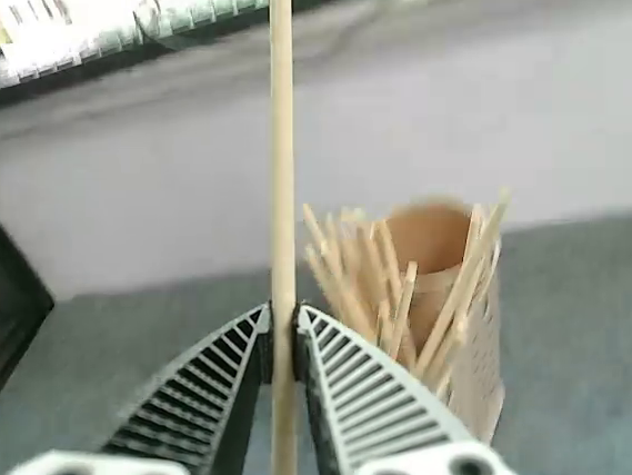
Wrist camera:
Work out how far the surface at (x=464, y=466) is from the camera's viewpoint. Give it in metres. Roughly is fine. 0.08 metres
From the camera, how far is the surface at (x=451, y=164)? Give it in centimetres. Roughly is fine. 57 centimetres
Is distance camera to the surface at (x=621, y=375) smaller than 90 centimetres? yes
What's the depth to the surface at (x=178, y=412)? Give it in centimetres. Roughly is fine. 9 centimetres
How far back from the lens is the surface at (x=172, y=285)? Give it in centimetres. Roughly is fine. 64 centimetres
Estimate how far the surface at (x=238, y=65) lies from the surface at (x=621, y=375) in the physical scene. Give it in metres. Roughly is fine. 0.44 metres
